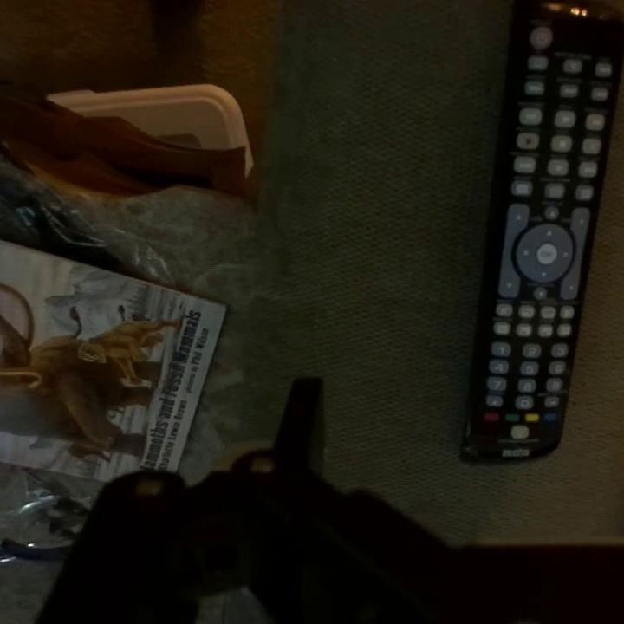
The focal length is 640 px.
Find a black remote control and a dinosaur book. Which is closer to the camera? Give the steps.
Black remote control: at (565, 33), depth ≈ 25.8 cm
Dinosaur book: at (14, 356), depth ≈ 42.8 cm
Depths: 25.8 < 42.8
Closer to the camera: black remote control
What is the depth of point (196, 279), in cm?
44.4
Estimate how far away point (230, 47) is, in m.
0.930
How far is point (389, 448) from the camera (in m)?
0.339
